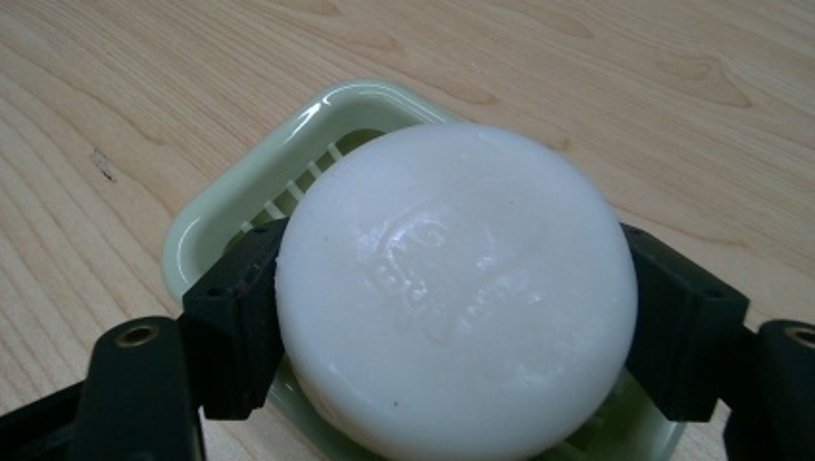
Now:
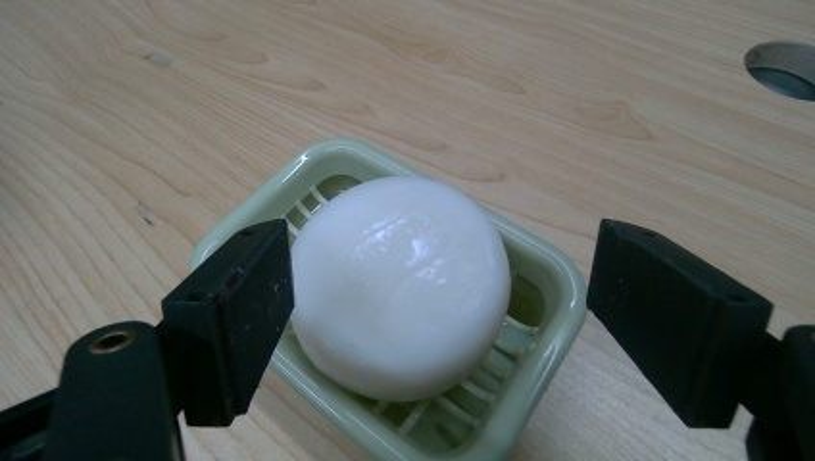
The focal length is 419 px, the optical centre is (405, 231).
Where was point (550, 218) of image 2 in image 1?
[628, 201]
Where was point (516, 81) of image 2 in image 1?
[581, 22]
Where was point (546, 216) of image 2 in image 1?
[623, 198]
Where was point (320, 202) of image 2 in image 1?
[336, 160]
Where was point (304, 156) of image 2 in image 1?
[322, 103]
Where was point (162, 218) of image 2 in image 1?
[126, 171]
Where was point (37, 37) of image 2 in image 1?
out of view
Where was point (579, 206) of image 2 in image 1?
[664, 188]
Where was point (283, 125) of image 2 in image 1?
[285, 59]
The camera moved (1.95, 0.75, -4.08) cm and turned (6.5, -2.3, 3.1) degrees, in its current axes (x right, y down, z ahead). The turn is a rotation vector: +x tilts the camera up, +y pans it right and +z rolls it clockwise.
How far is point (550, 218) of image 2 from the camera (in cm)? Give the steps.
In image 1: (628, 201)
Lens distortion: small
With the camera's turn undone = (628, 201) rotated by (-6.5, 2.3, -3.1) degrees = (649, 236)
Disparity in x = 649 − 550 = 99 px
Pixels from centre = 649 − 405 = 244 px
Depth = (focal length × move right − pixels from centre × move ahead) ÷ disparity = (419 × 1.95 − 244 × (-4.08)) ÷ 99 = (817.05 − (-995.52)) ÷ 99 = 1812.57 ÷ 99 = 18.3 cm
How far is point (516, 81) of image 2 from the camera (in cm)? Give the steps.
In image 1: (581, 22)
Lens distortion: small
With the camera's turn undone = (581, 22) rotated by (-6.5, 2.3, -3.1) degrees = (582, 66)
Disparity in x = 582 − 516 = 66 px
Pixels from centre = 582 − 405 = 177 px
Depth = (focal length × move right − pixels from centre × move ahead) ÷ disparity = (419 × 1.95 − 177 × (-4.08)) ÷ 66 = (817.05 − (-722.16)) ÷ 66 = 1539.21 ÷ 66 = 23.3 cm
